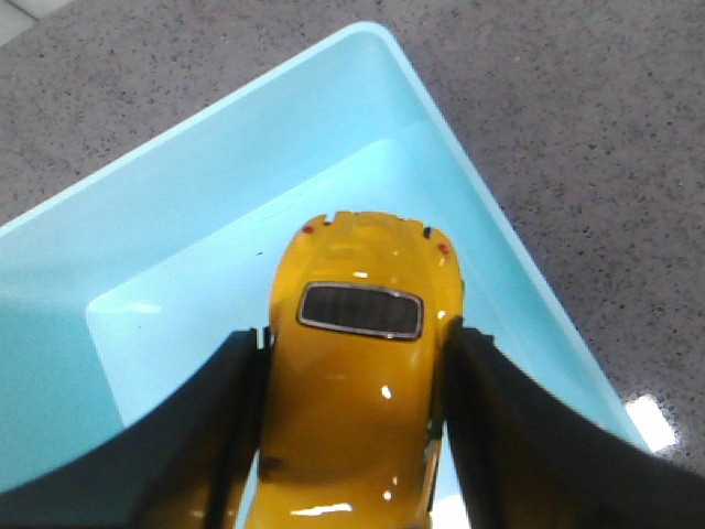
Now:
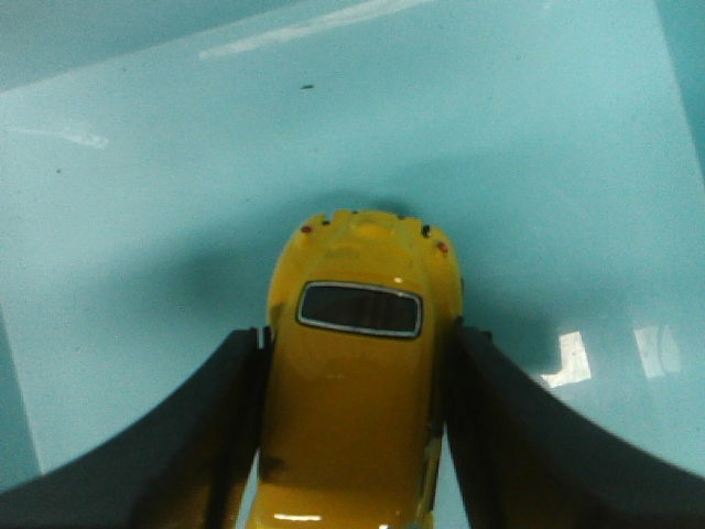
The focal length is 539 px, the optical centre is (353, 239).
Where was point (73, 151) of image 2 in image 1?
[142, 318]
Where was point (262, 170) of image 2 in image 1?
[241, 304]
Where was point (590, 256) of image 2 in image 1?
hidden
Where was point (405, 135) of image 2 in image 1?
hidden
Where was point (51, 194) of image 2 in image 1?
[133, 344]
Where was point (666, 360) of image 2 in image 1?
hidden
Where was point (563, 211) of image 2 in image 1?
hidden
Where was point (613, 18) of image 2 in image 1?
[399, 187]
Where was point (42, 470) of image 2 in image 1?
hidden
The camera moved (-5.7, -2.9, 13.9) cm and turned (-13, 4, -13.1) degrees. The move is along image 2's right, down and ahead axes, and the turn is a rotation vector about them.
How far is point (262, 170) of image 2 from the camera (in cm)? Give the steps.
Match in image 1: (241, 304)
Lens distortion: small
With the camera's turn undone = (241, 304) rotated by (13, -4, 13.1) degrees = (203, 150)
Disparity in x = 203 − 262 = -59 px
Pixels from centre = 203 − 353 = -150 px
Depth = (focal length × move right − pixels from centre × move ahead) / disparity = (539 × (-5.7) − (-150) × 13.9) / (-59) = (-3072.3 − (-2085)) / (-59) = -987.3 / (-59) = 16.7 cm
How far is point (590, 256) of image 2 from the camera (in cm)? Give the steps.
Match in image 1: hidden, so can't triangulate
Estimated depth ≈ 16.2 cm
